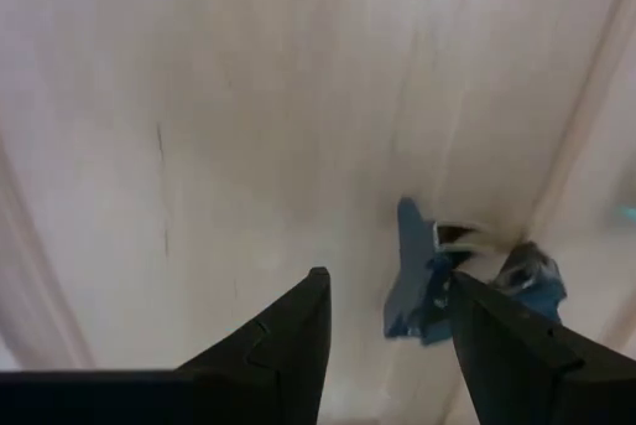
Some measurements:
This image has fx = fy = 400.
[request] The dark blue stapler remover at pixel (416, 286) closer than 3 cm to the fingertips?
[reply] Yes.
